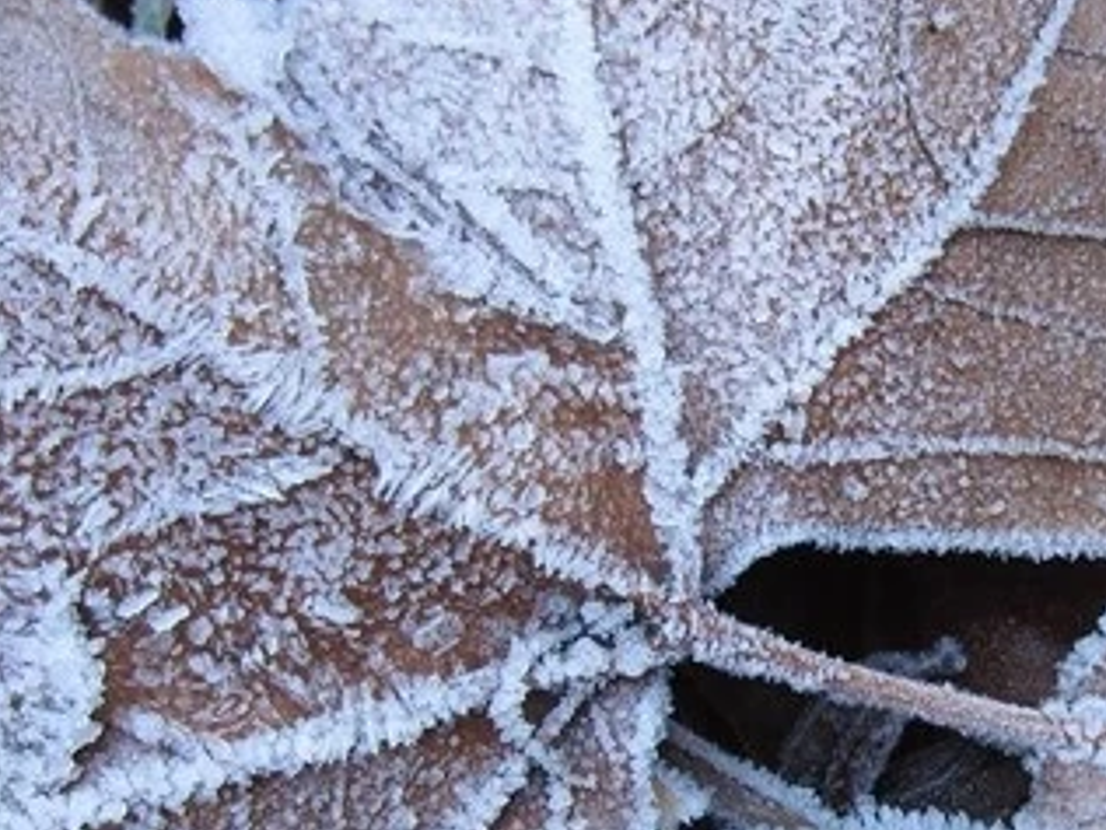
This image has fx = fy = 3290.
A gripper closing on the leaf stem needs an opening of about 3 millimetres.
